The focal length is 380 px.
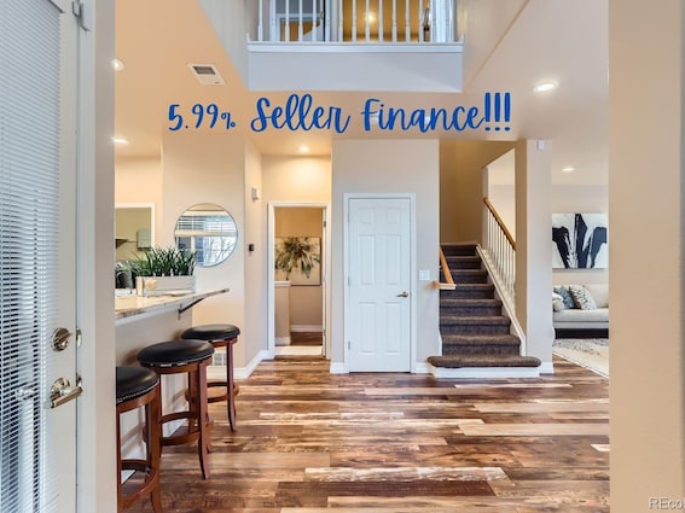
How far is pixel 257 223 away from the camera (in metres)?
4.60

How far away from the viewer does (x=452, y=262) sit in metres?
5.77

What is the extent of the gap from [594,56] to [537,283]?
2.47 meters

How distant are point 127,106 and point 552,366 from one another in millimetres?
5168

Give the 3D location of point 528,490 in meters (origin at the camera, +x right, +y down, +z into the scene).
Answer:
(1.06, 1.34, 2.16)

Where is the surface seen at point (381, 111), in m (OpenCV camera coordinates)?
(0.35, -1.32, 3.42)

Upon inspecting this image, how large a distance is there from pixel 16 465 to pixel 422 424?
2.59 metres

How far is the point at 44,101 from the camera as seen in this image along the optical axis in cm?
109

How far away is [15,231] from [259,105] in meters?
2.60

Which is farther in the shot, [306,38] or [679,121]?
[306,38]

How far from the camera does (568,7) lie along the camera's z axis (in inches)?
81.0

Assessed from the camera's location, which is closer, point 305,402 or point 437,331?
point 305,402

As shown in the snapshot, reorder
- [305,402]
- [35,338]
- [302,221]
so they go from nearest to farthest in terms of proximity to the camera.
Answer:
1. [35,338]
2. [305,402]
3. [302,221]

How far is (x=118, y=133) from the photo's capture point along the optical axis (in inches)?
160

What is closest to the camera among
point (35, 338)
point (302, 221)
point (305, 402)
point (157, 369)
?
point (35, 338)

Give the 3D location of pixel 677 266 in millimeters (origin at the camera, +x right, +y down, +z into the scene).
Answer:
(962, 27, 1087)

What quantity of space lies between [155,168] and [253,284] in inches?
83.3

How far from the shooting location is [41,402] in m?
1.08

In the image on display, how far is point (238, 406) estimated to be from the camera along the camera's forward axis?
3.33m

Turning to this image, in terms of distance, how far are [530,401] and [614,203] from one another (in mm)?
2768

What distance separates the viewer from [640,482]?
3.94 feet

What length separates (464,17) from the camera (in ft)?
9.96
